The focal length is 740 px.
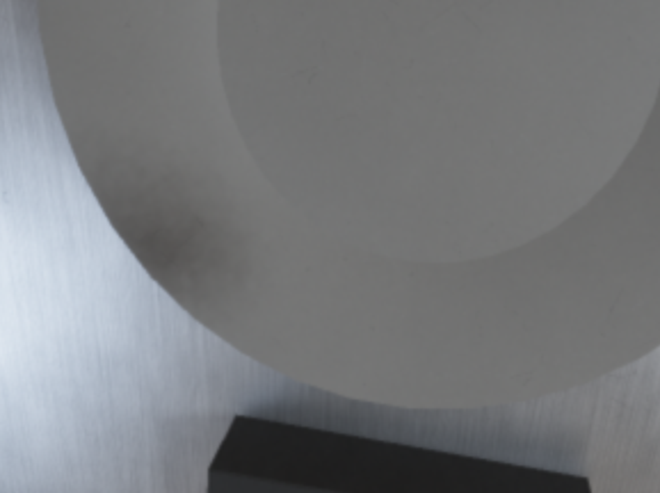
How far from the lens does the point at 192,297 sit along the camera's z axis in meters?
0.25

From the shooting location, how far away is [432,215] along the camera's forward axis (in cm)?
23.7

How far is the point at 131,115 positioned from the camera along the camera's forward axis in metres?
0.23

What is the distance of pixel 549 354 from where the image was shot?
0.23 m

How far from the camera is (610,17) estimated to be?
0.21 meters

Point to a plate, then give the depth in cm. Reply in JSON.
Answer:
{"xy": [457, 58], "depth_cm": 22.1}

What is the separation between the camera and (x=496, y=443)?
264 millimetres
